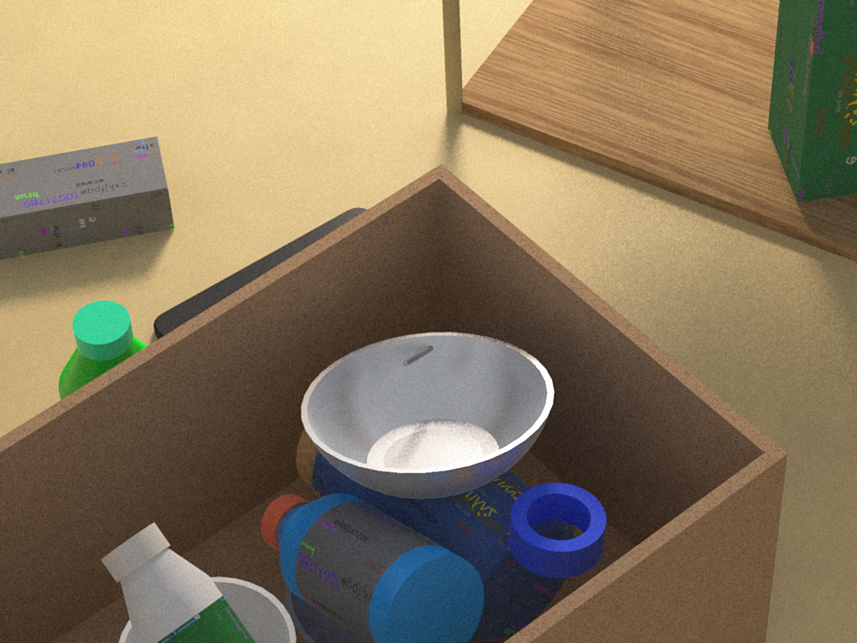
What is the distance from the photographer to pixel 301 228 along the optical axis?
1561 millimetres

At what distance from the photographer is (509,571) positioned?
50.45 inches

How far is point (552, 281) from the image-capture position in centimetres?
130.6

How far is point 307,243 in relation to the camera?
60.68 inches

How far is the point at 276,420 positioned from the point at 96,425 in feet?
0.442

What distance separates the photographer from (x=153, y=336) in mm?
1508

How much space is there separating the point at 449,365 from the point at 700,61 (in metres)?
0.393

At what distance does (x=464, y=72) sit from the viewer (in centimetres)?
164.7

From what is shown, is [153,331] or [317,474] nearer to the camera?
[317,474]

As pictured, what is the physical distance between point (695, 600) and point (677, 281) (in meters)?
0.316

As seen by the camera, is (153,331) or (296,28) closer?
(153,331)

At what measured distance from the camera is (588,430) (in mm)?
1363

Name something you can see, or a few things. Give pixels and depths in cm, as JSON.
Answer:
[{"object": "bottle", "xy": [373, 571], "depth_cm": 122.7}]

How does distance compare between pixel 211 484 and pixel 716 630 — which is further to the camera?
pixel 211 484

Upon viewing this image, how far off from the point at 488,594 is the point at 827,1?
398 mm

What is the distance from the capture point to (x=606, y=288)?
4.987ft

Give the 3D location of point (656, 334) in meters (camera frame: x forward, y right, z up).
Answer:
(1.496, 0.134, -0.007)

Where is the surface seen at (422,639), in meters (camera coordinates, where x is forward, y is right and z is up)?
(1.229, -0.003, -0.154)
